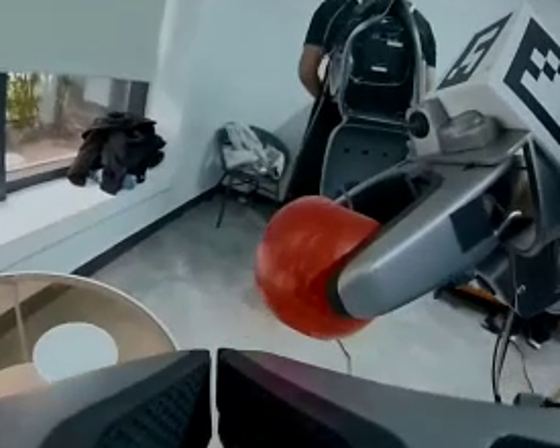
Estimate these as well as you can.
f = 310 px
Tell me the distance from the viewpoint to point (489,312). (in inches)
The z-distance from the camera to point (489,312) is 89.8 in.
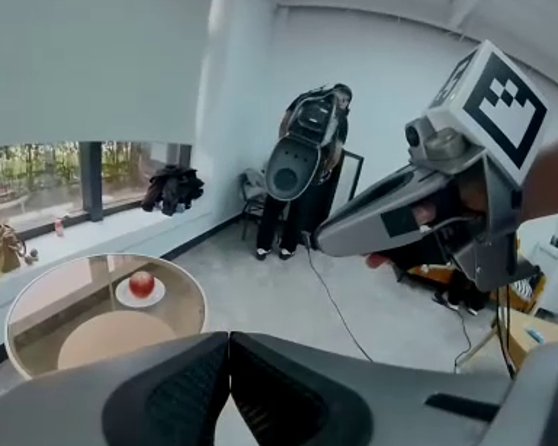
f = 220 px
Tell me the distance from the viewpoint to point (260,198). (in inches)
The z-distance from the camera to point (260,198) is 96.7 in.
